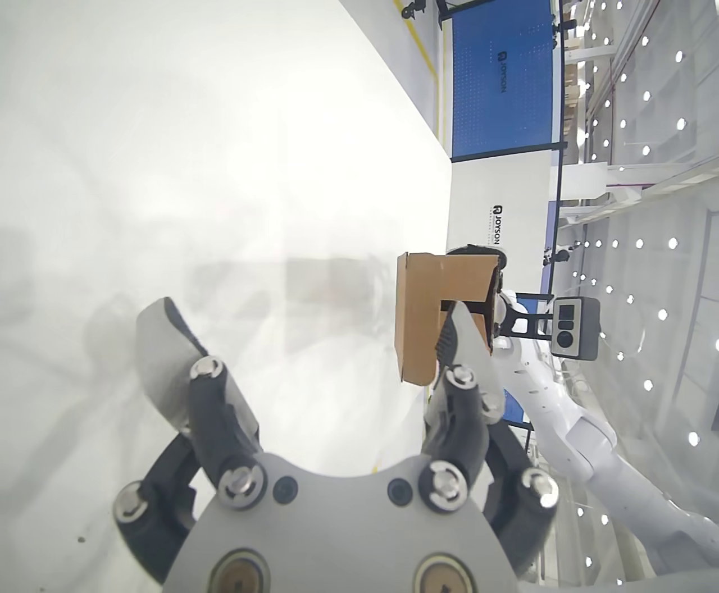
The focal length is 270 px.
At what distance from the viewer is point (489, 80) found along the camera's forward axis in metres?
2.41

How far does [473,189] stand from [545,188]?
62.0 cm

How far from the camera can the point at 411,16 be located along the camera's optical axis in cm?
191.8

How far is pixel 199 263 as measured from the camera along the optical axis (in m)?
0.14

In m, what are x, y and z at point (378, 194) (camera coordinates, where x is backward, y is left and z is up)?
(-0.331, -0.043, 0.133)

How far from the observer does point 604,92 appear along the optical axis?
3.73m

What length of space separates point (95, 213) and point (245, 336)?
0.332 ft

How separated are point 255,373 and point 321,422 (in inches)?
4.88

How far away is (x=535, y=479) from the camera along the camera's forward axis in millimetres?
62

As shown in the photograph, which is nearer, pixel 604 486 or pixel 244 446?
pixel 244 446

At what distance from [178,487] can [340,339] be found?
0.734 ft

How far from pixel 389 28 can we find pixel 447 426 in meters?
2.41

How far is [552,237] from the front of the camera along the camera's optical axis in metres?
2.45

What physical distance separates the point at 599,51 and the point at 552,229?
2942mm

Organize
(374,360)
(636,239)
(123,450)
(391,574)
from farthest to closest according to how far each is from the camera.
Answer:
(636,239) > (374,360) > (123,450) > (391,574)

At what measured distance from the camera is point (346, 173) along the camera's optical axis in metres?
0.26

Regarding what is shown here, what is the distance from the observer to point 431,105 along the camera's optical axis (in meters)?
2.50

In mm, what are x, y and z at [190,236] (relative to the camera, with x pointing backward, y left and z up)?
(-136, 78, 33)

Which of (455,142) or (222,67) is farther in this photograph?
(455,142)

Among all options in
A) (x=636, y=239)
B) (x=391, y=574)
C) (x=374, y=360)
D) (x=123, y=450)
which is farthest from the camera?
(x=636, y=239)

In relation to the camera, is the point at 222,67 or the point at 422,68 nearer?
the point at 222,67

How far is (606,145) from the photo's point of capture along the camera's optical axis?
3.93 metres

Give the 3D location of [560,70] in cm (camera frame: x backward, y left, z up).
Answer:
(-210.4, -187.8, 199.7)
